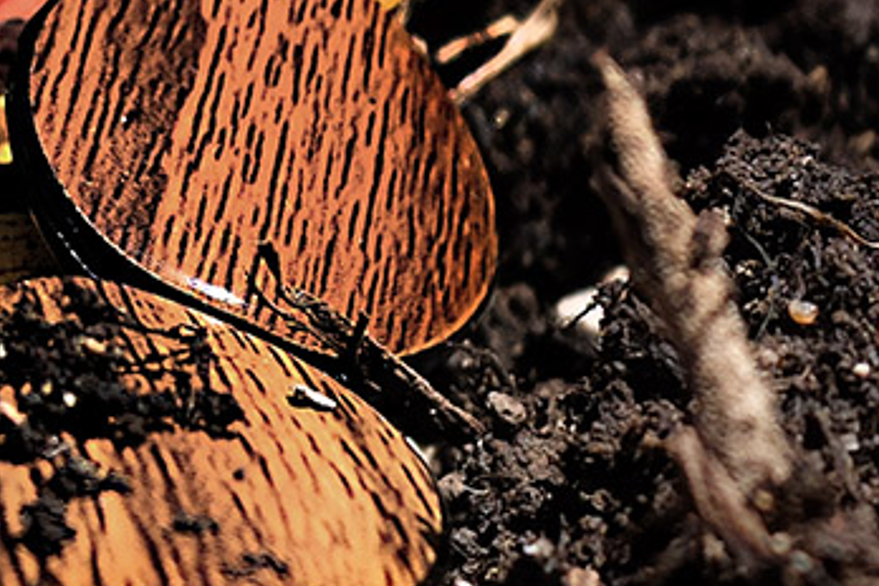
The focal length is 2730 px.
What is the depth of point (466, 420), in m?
0.09
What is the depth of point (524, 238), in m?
0.10
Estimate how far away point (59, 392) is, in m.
0.08
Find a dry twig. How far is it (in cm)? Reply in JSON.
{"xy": [693, 329], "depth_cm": 8.3}
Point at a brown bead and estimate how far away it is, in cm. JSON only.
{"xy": [119, 476], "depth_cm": 8.2}
